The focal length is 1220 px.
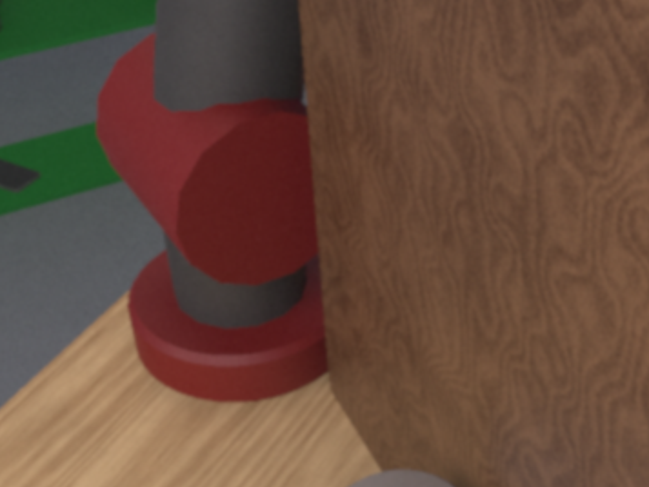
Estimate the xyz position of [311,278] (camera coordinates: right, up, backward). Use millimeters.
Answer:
(-7, -21, -715)

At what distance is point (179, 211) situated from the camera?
599mm

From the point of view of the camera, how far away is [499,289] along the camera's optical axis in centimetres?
42.7

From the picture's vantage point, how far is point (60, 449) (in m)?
0.664

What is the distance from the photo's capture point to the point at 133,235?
2300 mm

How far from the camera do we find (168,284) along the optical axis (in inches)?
28.27

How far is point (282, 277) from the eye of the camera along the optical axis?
0.676 metres

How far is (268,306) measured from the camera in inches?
26.76

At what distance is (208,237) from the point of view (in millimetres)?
615

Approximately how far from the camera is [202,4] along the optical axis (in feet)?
1.917
